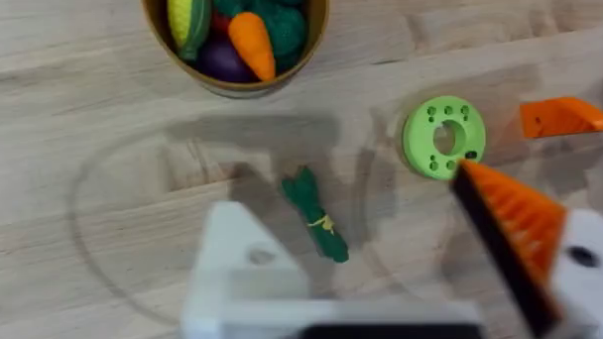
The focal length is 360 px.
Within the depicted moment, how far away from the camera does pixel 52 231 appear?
33.6cm

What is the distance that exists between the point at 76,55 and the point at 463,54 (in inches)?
16.69

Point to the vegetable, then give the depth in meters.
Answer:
[315, 216], 0.377 meters

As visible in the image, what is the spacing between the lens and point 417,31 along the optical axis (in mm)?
426

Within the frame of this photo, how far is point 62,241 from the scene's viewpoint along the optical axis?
1.106 feet

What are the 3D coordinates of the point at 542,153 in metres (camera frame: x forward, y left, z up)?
(0.441, -0.291, 0.020)

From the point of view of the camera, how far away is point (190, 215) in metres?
0.361

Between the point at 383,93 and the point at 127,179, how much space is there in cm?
28.7

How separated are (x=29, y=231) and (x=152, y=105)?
16.4 centimetres

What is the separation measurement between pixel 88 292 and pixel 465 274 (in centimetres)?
39.3

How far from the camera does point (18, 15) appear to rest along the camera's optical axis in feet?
1.159

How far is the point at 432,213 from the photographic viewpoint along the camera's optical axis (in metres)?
0.408

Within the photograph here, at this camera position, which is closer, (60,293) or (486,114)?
(60,293)

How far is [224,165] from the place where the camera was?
0.372 meters

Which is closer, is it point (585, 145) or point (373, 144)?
point (373, 144)

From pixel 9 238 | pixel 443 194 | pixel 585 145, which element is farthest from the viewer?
pixel 585 145

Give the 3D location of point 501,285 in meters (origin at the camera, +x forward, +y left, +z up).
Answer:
(0.414, -0.228, -0.133)

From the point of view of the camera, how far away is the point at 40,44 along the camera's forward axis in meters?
0.354
